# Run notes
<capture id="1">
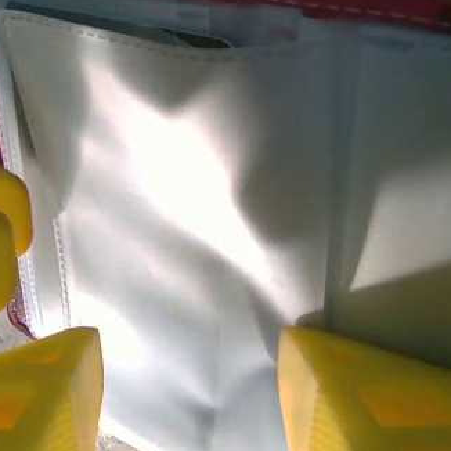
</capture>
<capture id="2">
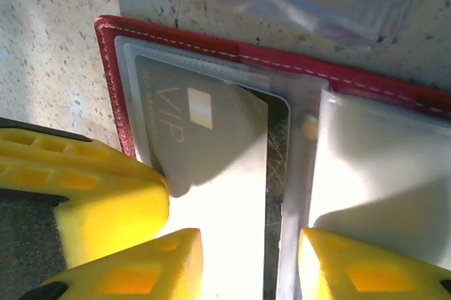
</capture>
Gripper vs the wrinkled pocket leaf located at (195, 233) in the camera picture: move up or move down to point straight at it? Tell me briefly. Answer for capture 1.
Head up to aim at the wrinkled pocket leaf located at (195, 233).

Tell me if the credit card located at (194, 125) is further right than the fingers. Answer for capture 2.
No

